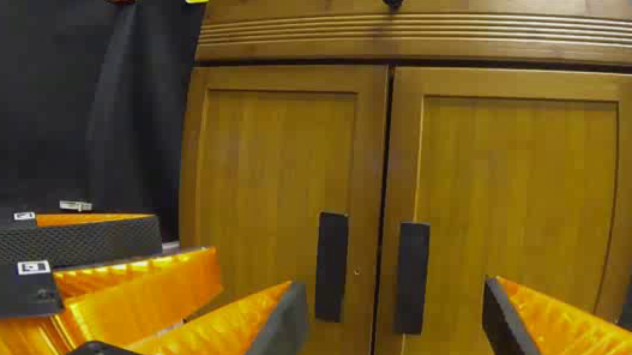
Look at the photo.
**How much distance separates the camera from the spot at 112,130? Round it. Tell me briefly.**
Roughly 39 inches.

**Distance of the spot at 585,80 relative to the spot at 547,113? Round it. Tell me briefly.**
Looks like 2 inches.

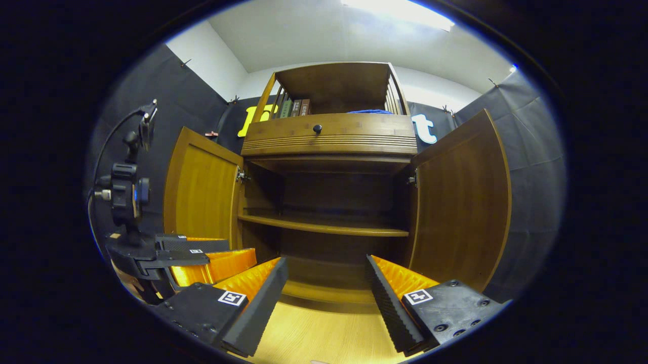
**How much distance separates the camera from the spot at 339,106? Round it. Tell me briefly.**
Roughly 35 inches.

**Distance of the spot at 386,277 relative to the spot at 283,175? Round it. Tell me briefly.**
Looks like 29 inches.

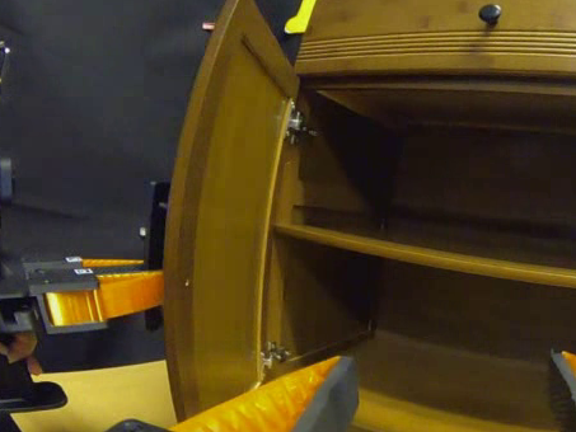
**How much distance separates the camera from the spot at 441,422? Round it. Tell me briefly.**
Roughly 20 inches.

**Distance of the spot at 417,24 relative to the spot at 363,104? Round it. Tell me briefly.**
Looks like 7 inches.

